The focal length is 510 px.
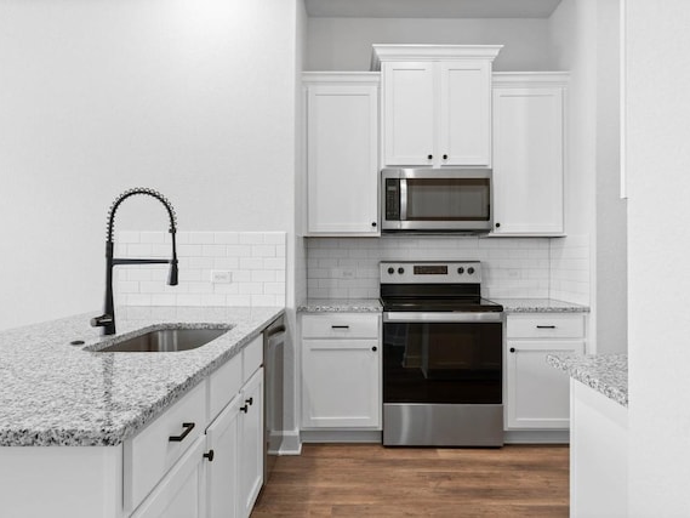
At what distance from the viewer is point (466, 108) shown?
132 inches

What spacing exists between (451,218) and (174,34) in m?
2.05

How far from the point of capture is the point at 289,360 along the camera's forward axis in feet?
10.1

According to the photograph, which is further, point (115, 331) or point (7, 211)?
point (7, 211)

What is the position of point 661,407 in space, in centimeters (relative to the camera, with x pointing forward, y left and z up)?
(86, -54, -25)

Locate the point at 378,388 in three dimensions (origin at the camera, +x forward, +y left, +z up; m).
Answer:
(3.18, -0.21, -0.81)

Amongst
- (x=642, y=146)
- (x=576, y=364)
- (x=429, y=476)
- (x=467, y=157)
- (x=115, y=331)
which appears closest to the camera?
(x=642, y=146)

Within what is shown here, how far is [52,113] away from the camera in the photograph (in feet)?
10.1

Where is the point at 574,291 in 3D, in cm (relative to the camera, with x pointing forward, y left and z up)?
(335, -152, -22)

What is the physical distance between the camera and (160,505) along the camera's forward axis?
114 centimetres

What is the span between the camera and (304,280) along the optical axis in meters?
3.65

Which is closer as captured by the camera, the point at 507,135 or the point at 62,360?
the point at 62,360

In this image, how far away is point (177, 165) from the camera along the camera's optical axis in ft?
10.0

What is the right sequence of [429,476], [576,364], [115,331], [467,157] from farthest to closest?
[467,157], [429,476], [115,331], [576,364]

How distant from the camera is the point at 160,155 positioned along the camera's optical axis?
3058 mm

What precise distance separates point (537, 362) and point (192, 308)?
2.13 metres

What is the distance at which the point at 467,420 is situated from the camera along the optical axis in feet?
10.3

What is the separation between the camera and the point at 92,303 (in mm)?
3126

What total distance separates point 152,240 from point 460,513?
2.23 m

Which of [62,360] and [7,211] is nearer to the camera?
[62,360]

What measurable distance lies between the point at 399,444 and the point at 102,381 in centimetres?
229

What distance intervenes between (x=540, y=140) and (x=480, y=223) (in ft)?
2.34

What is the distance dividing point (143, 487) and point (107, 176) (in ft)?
8.08
